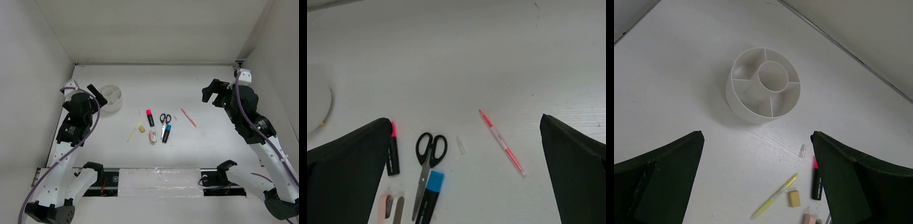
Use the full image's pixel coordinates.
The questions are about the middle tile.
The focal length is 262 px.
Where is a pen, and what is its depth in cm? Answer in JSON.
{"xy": [501, 142], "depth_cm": 46.5}
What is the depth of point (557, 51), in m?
0.508
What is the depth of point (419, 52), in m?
0.599
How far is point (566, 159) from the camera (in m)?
0.108
